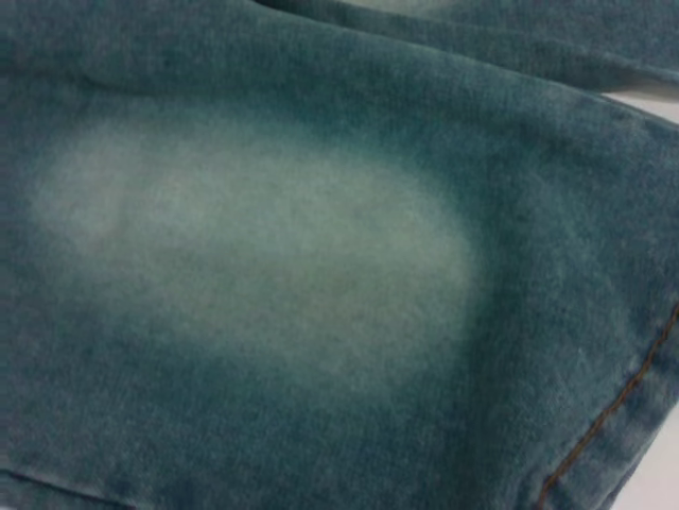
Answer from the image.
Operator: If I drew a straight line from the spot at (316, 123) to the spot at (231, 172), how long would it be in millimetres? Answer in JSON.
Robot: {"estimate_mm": 38}
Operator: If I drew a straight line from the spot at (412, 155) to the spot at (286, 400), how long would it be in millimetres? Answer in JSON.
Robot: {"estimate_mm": 100}
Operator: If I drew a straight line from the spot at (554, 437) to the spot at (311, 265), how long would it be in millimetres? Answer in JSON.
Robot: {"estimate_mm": 98}
